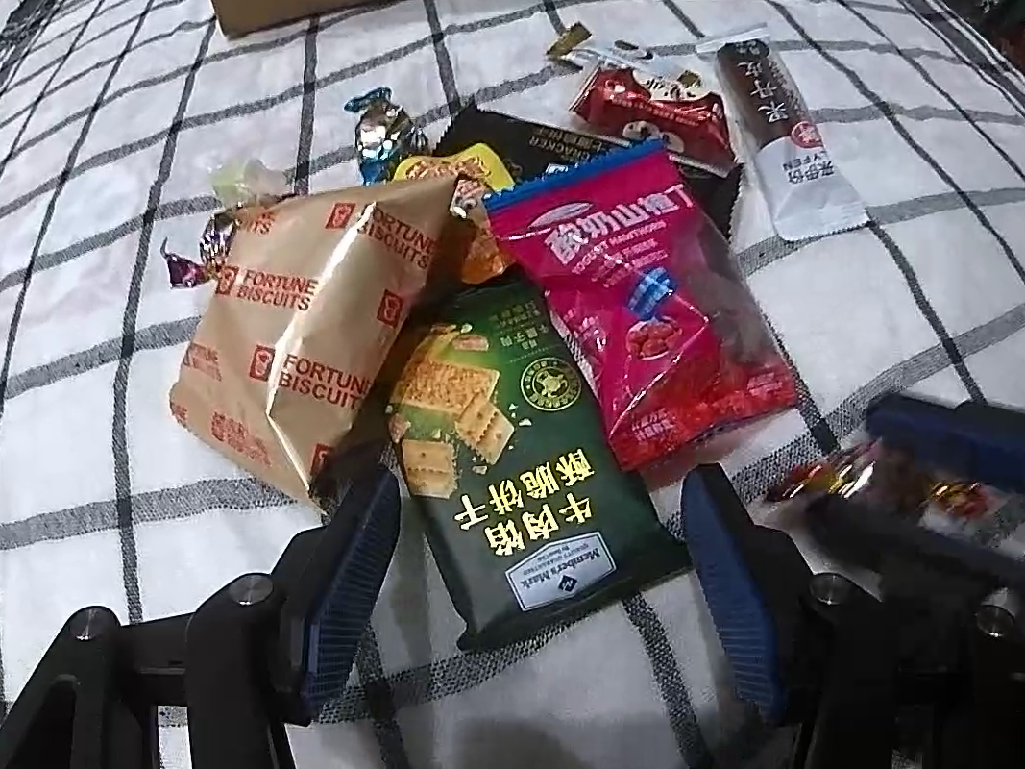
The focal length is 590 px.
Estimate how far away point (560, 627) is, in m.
0.114
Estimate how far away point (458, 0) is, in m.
0.251
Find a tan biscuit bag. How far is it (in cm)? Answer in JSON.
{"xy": [319, 285], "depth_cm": 11.7}
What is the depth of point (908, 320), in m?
0.157
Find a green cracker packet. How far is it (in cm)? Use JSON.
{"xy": [538, 528], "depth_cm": 11.5}
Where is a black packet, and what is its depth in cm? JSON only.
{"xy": [533, 150], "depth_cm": 17.5}
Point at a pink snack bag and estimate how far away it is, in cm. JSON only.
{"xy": [661, 315], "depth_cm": 13.0}
